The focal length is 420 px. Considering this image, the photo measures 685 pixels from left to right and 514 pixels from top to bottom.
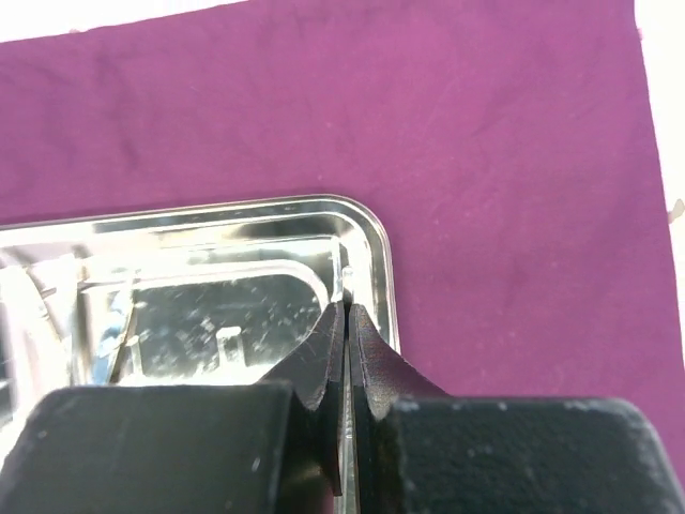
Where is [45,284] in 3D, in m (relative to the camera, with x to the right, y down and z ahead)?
(-0.170, 0.011, 0.231)

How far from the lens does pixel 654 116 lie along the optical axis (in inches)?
8.92

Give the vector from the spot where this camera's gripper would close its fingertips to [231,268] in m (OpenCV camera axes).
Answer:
(-0.064, -0.015, 0.081)

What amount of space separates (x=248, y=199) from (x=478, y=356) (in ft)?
0.504

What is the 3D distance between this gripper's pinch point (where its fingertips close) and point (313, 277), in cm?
8.5

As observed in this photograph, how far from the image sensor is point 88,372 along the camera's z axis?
0.235 metres

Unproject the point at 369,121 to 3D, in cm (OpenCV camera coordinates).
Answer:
(1.0, -7.6, 22.5)

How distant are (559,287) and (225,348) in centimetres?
18.8

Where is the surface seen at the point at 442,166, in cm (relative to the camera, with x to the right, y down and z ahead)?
(4.9, -5.2, 22.7)

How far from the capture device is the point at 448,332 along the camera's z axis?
0.234 metres

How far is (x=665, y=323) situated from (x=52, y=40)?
0.369m

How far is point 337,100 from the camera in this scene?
0.736 ft

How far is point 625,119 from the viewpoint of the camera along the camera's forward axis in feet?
0.738

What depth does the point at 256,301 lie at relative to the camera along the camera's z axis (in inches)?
9.14

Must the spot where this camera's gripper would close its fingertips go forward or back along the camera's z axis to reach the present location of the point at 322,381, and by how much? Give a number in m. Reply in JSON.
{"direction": "back", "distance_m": 0.069}

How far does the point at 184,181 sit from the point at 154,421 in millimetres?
217

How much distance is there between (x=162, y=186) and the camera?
8.97 inches

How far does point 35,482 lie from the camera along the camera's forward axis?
0.097ft

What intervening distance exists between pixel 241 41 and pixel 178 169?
7.6cm

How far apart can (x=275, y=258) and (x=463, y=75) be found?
0.141 m

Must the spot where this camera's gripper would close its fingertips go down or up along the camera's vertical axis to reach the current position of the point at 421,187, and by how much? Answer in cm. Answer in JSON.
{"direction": "up", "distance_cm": 5.9}

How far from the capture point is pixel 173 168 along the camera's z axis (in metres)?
0.227
